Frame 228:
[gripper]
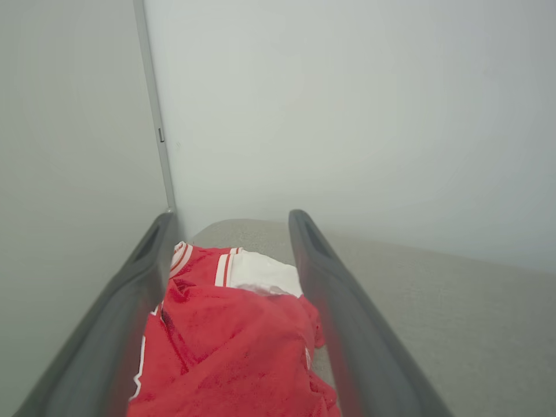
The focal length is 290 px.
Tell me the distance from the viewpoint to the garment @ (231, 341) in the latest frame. Approx. 8.7 inches
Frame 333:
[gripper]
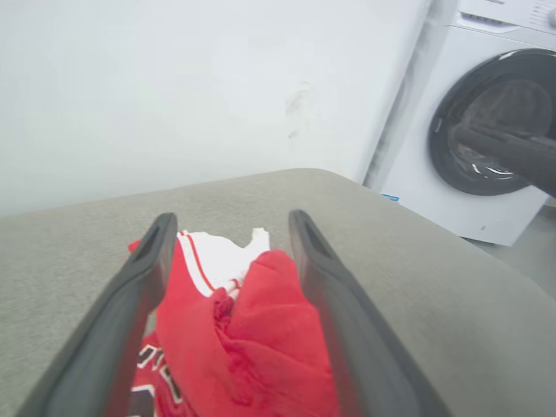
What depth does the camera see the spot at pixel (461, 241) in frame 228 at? Approx. 23.7 inches
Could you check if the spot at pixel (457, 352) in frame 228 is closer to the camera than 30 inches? Yes
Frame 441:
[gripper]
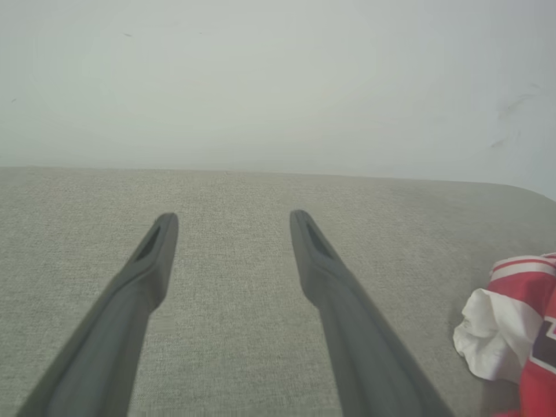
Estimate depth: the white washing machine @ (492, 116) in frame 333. Approx. 42.3 inches
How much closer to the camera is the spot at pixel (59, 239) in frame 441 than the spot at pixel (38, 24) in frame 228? 6.1 inches
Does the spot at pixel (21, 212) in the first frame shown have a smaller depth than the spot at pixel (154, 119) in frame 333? Yes
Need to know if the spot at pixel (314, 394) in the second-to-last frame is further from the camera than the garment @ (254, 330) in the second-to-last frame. No
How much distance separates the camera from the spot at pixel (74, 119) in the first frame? Approx. 19.1 inches
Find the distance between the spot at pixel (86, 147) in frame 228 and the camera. Approx. 20.3 inches
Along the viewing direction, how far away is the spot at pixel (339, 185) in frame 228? Approx. 24.9 inches
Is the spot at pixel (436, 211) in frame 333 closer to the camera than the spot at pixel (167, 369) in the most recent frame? No
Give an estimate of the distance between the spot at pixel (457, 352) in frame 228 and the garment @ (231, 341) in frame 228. Approx. 8.9 inches
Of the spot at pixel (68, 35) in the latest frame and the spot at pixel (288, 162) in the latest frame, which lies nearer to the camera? The spot at pixel (68, 35) in the latest frame
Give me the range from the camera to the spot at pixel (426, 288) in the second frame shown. Approx. 14.4 inches
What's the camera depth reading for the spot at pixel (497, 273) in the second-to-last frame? Approx. 17.0 inches
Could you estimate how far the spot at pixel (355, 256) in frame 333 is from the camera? Approx. 15.0 inches
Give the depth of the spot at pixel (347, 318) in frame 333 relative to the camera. Approx. 2.7 inches
